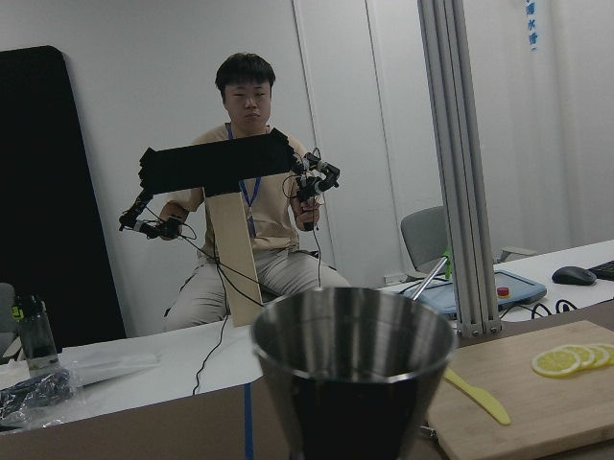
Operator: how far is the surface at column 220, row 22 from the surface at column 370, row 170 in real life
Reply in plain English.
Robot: The vector from the surface at column 370, row 170 to the surface at column 220, row 22 has a length of 1.19 m.
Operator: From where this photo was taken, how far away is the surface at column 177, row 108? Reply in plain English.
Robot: The surface at column 177, row 108 is at a depth of 2.46 m.
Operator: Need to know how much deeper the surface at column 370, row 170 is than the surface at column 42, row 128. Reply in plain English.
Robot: The extra depth of the surface at column 370, row 170 over the surface at column 42, row 128 is 0.43 m.
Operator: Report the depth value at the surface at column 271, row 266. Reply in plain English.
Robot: The camera depth at the surface at column 271, row 266 is 1.72 m.
